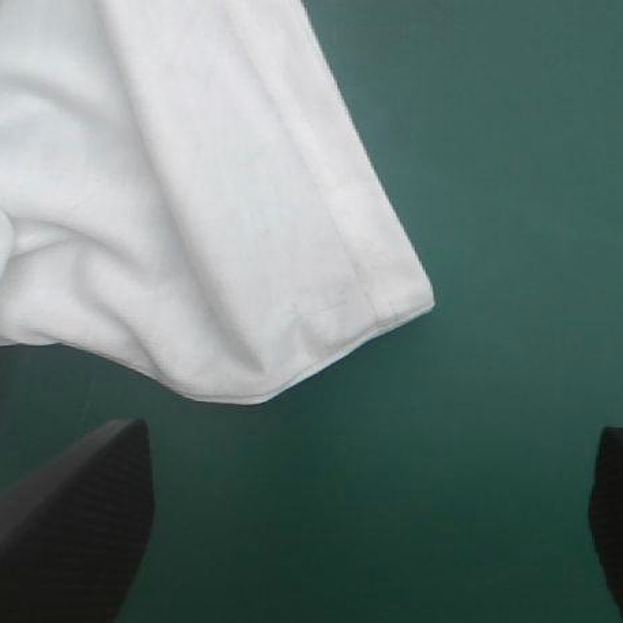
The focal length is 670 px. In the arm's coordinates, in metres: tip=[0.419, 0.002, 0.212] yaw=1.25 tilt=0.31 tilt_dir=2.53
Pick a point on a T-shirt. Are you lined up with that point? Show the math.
T-shirt: at (159, 203)
Where the gripper would land: (337, 361)
Error right in the image ≈ -0.062 m
Error up in the image ≈ 0.054 m
Image right, in the arm's axes = (cos(yaw), sin(yaw)) = (cos(1.25), sin(1.25)) = (0.315, 0.949)
Image up, in the arm's axes = (-sin(yaw), cos(yaw)) = (-0.949, 0.315)
Move = error right · image right + error up · image up = -0.062 · (0.315, 0.949) + 0.054 · (-0.949, 0.315) = (-0.071, -0.042) m
Target = tip + move = (0.419, 0.002) + (-0.071, -0.042) = (0.348, -0.040) m
Length of the move = √((-0.071)² + (-0.042)²) = 0.082 m
Lined up (within 0.02 m)? 0.082 ≥ 0.02, so no
